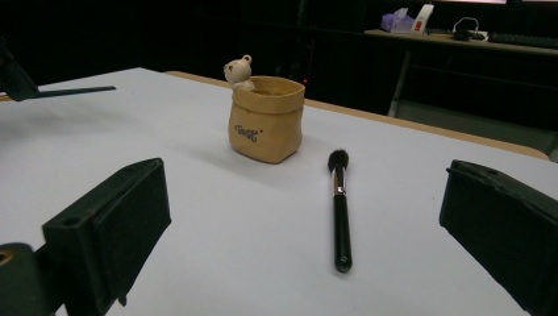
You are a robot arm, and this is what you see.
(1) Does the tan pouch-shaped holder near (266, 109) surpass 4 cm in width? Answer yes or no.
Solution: yes
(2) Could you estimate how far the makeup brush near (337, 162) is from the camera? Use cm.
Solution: The camera is 29.2 cm from the makeup brush near (337, 162).
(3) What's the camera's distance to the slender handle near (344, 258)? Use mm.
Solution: Roughly 187 mm.
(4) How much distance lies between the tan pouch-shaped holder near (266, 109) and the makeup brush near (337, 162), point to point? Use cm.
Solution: That's roughly 8.9 cm.
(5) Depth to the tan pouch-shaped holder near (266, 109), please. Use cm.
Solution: Close to 28.2 cm.
